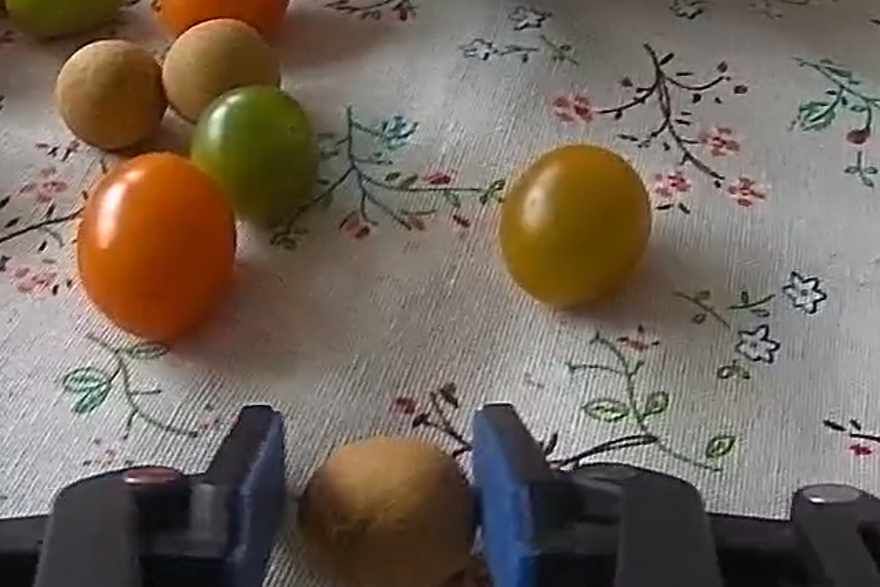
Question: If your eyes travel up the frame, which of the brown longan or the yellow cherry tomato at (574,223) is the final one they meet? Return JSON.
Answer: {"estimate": "the yellow cherry tomato"}

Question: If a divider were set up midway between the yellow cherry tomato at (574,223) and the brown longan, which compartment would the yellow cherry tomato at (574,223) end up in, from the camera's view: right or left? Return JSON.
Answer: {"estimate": "right"}

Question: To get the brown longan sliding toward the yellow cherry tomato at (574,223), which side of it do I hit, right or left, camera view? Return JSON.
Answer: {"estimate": "left"}

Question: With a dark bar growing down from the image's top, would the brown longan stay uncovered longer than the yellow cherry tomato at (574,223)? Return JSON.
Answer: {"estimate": "yes"}

